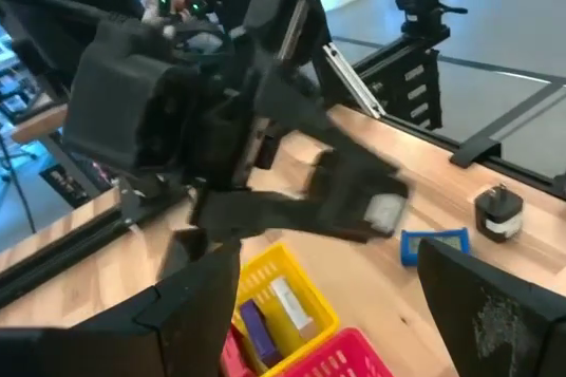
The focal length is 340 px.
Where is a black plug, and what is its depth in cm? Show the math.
Location: (500, 204)
Edge pixels: (498, 186), (498, 242)
Size in the image = 242 - 186 = 56 px
Real size ≈ 5.2 cm
Distance from the camera = focal length · real size / size in the image = 340 · 5.2 / 56 = 31.6 cm
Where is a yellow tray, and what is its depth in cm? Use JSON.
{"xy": [274, 264], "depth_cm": 33.9}
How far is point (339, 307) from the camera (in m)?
0.33
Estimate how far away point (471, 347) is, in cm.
7.8
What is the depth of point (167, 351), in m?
0.06
